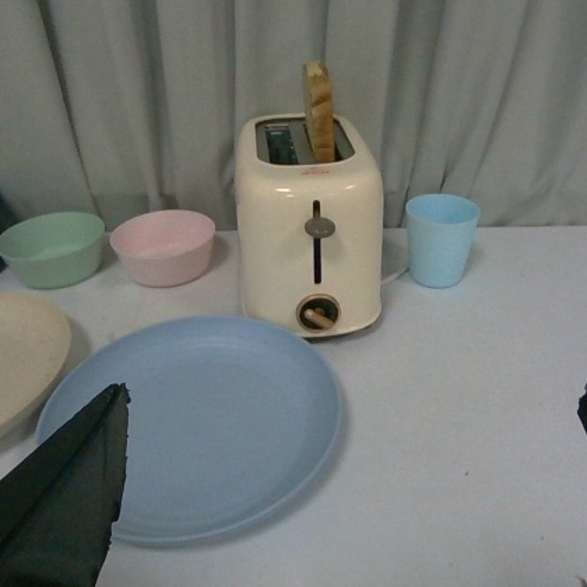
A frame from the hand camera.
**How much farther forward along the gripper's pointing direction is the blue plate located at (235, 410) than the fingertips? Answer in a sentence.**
Looking down the gripper's axis, the fingertips are behind the blue plate located at (235, 410) by 24.9 cm.

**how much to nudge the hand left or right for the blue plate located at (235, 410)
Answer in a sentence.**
The side-to-side move that centers the gripper on the blue plate located at (235, 410) is 5.0 cm to the left.

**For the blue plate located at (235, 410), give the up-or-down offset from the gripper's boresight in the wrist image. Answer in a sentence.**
The vertical component of the blue plate located at (235, 410)'s offset from the gripper axis, in the wrist image, is 25.4 cm down.

